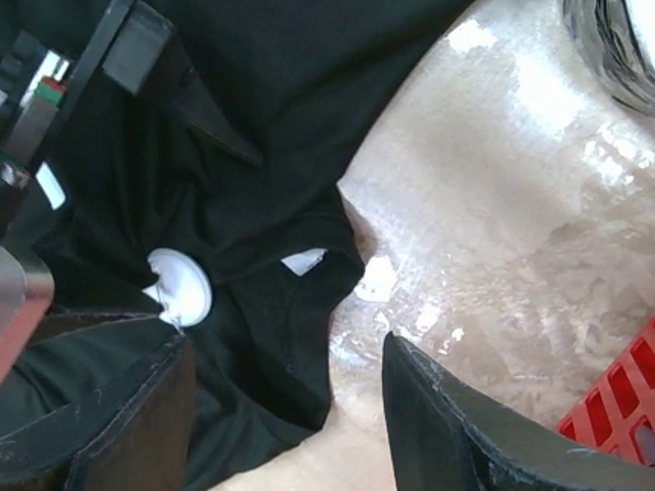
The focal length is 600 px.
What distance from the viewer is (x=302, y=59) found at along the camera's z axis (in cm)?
25.3

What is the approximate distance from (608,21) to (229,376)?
220mm

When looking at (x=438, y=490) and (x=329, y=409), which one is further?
(x=329, y=409)

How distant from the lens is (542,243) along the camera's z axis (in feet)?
0.88

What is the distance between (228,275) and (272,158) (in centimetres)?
6.3

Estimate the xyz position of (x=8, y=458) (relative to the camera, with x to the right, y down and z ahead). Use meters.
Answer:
(-0.040, 0.027, 0.070)

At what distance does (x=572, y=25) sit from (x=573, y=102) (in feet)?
0.11

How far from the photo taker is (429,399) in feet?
0.33

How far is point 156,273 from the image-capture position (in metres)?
0.30

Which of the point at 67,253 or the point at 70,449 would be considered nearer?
the point at 70,449

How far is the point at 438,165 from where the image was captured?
0.27m

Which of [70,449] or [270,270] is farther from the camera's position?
[270,270]

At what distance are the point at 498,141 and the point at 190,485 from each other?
24.8cm

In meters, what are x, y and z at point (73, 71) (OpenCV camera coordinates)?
(-0.070, -0.048, 0.163)

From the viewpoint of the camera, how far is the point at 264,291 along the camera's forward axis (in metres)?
0.29

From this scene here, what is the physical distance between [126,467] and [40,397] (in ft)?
0.98

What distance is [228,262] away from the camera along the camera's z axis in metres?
0.29

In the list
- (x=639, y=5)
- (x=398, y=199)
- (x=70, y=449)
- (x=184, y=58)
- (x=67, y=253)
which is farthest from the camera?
(x=67, y=253)

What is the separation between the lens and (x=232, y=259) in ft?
0.95

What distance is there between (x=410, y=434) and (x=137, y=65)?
0.12m

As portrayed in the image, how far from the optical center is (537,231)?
26.6 cm

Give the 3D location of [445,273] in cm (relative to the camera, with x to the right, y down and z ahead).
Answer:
(5.4, 1.3, 28.0)

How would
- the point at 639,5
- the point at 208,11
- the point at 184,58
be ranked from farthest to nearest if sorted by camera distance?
the point at 208,11 > the point at 184,58 > the point at 639,5
